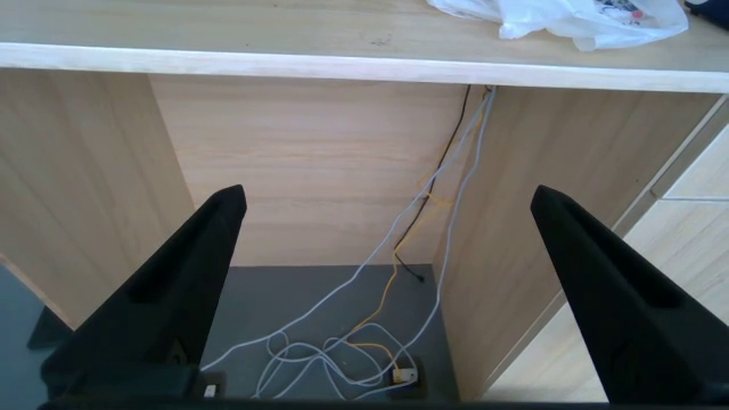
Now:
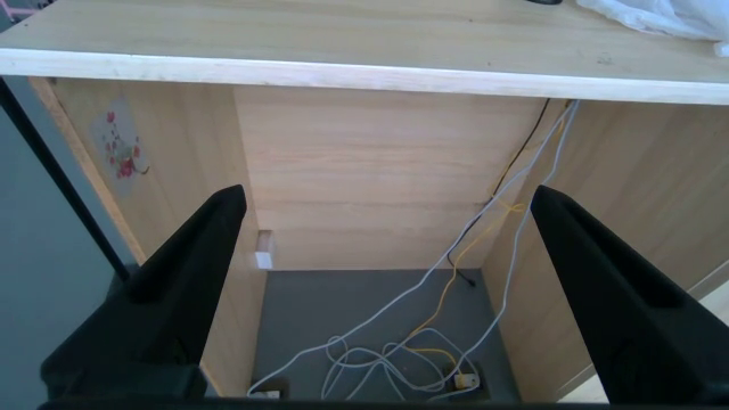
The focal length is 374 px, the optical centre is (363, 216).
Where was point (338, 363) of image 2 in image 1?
[277, 358]
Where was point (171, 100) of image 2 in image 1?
[41, 91]
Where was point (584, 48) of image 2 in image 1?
[364, 28]
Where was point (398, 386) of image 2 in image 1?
[334, 381]
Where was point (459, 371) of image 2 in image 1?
[396, 365]
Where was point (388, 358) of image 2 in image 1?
[328, 352]
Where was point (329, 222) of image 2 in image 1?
[270, 217]
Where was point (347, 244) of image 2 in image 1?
[292, 239]
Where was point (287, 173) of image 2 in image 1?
[219, 168]
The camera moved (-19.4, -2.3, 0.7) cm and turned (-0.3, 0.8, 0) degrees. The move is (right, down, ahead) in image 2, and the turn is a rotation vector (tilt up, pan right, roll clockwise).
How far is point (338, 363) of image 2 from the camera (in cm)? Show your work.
In image 1: (277, 358)
Lens distortion: small
Corrected for the turn = (277, 358) rotated by (0.3, -0.8, 0) degrees = (272, 356)
Parallax in x = 272 − 338 = -66 px
Pixels from centre = 272 − 363 = -91 px
Depth = (focal length × move right − pixels from centre × move ahead) / parallax = (374 × (-19.4) − (-91) × 0.7) / (-66) = (-7255.6 − (-63.7)) / (-66) = -7191.9 / (-66) = 109.0 cm
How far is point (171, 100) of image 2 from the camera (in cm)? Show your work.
In image 1: (41, 91)
Lens distortion: small
Corrected for the turn = (41, 91) rotated by (0.3, -0.8, 0) degrees = (31, 87)
Parallax in x = 31 − 171 = -140 px
Pixels from centre = 31 − 363 = -332 px
Depth = (focal length × move right − pixels from centre × move ahead) / parallax = (374 × (-19.4) − (-332) × 0.7) / (-140) = (-7255.6 − (-232.4)) / (-140) = -7023.2 / (-140) = 50.2 cm
